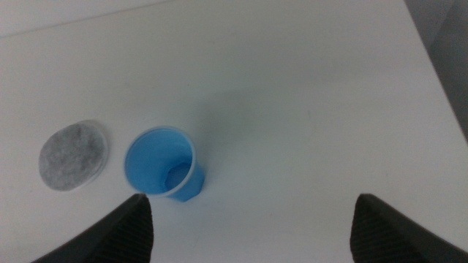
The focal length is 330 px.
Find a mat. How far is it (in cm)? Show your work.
Pixel: (73, 157)
Endpoints: (39, 173), (105, 140)
Apparent span = sqrt((105 - 39)**2 + (173 - 140)**2) = 74 px
Physical span ~ 9.1 cm
Distance from the camera = focal length * physical span / apparent span = 330 * 9.1 / 74 = 40.6 cm
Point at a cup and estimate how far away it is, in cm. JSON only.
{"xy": [164, 164], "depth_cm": 36.5}
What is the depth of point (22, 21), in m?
0.509
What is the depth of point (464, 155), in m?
0.335
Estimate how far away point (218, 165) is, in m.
0.377
